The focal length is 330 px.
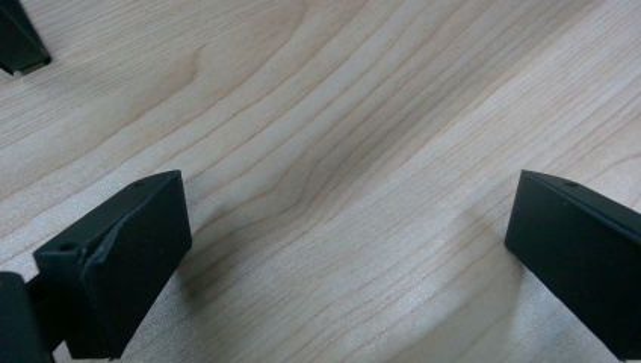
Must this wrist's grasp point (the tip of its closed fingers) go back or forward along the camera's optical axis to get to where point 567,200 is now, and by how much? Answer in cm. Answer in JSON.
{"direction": "back", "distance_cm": 3.7}

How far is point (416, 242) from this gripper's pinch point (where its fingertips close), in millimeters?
35

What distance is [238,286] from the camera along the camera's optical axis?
0.391 ft

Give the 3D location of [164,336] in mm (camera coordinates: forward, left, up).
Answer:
(102, 49, -48)

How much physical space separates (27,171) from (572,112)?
23.8cm

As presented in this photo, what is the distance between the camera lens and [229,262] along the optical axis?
122 mm

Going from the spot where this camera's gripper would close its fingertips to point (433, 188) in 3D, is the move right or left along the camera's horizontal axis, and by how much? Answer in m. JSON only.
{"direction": "right", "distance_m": 0.037}

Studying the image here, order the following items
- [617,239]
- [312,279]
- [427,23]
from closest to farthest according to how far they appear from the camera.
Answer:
[617,239], [312,279], [427,23]

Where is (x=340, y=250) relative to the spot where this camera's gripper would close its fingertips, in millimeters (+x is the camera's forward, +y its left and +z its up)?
(12, 2, -19)

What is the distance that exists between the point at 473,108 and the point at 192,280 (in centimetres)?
14.1

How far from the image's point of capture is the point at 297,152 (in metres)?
0.141

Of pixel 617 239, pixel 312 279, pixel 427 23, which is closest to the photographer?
pixel 617 239

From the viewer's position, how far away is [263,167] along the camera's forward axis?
13.8 centimetres

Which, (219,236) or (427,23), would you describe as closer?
(219,236)

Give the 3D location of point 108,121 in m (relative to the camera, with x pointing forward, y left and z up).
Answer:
(0.140, 0.092, 0.026)

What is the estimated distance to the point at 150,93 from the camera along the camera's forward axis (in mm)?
147

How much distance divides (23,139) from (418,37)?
0.612ft

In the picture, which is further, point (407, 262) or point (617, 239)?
point (407, 262)

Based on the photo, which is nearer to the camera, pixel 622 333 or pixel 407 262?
pixel 622 333

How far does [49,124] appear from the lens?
13.8 centimetres

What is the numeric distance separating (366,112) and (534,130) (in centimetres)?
7.7

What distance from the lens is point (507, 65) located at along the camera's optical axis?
165 millimetres

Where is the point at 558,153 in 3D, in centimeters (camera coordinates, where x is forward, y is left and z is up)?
(14.5, -10.6, 1.3)

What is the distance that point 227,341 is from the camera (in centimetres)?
11.2

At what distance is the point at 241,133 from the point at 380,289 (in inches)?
3.39

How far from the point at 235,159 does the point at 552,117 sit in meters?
0.147

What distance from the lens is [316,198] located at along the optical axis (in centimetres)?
13.4
